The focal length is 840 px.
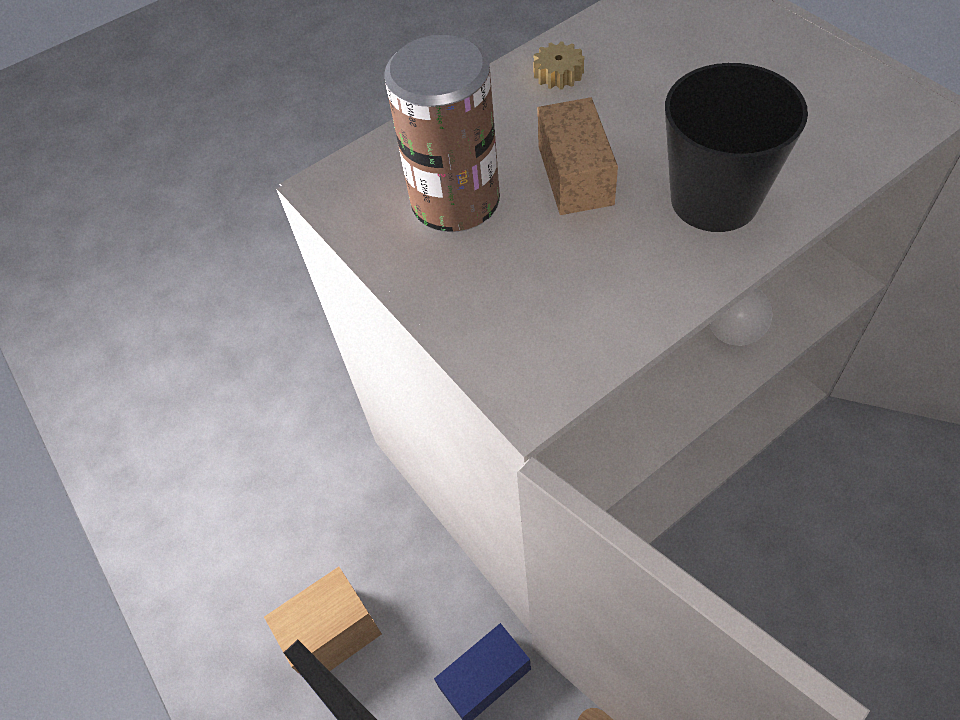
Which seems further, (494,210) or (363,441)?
(363,441)

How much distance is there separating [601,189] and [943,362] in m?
0.50

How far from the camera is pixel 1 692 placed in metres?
1.47

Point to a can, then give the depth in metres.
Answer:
[445,130], 0.519 metres

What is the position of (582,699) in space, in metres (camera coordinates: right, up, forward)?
(0.101, -0.334, 0.822)

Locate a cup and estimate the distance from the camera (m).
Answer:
[729, 125], 0.586 m

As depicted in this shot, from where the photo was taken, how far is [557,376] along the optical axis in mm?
531

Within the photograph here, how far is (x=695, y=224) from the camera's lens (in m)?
0.58

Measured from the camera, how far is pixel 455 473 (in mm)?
703

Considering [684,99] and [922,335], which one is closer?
[684,99]

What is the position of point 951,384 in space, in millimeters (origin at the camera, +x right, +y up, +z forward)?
(505, -26, 895)

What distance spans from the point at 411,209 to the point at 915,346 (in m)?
0.57

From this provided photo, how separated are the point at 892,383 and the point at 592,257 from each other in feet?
1.71

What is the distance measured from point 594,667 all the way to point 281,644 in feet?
0.99

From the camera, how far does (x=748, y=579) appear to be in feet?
2.87

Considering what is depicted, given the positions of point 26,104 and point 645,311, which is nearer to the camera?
point 645,311

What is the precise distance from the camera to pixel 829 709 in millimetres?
414

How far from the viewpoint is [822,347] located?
93.0 cm

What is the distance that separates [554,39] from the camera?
0.71 metres
